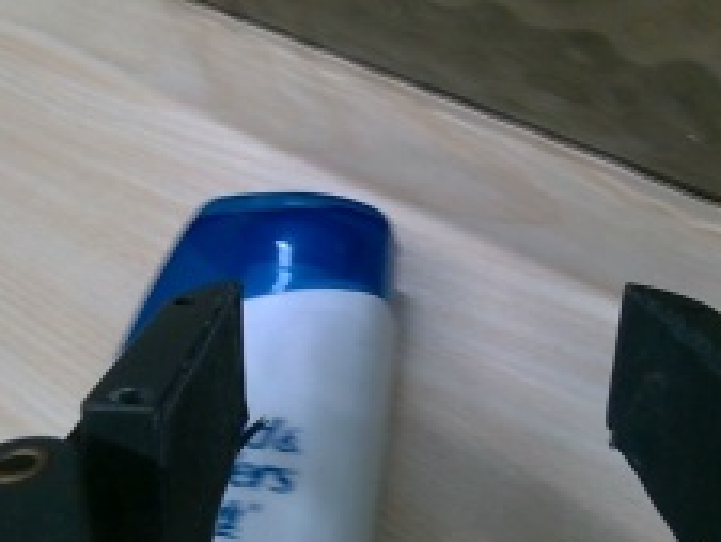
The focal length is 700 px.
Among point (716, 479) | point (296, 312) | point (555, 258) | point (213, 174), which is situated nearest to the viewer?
point (716, 479)

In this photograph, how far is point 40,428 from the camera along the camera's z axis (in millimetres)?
159

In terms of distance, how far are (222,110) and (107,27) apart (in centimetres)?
5.5

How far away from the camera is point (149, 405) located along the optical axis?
0.218 ft

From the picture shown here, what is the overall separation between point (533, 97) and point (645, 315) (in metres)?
0.089

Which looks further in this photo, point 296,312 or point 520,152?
point 520,152

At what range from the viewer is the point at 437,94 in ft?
0.606

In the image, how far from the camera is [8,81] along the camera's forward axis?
211 millimetres

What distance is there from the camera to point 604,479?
0.451ft

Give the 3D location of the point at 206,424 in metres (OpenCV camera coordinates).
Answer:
(-0.017, 0.017, 0.078)

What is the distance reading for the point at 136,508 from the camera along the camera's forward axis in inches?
2.68

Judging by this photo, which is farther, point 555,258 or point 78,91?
point 78,91

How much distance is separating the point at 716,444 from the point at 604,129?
10.2 cm

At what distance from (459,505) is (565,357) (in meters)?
0.039

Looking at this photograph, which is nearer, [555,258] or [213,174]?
[555,258]

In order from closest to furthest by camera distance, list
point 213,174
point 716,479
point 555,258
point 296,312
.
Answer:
point 716,479 < point 296,312 < point 555,258 < point 213,174

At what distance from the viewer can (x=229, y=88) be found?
197mm

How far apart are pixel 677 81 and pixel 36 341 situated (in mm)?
155

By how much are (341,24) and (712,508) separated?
14.7 cm

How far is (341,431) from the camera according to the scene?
120 millimetres

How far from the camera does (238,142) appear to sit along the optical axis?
188 millimetres

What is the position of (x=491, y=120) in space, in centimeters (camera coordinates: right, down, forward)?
(3.4, -3.9, 17.9)

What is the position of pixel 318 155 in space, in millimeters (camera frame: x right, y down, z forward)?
(-11, -30, 182)
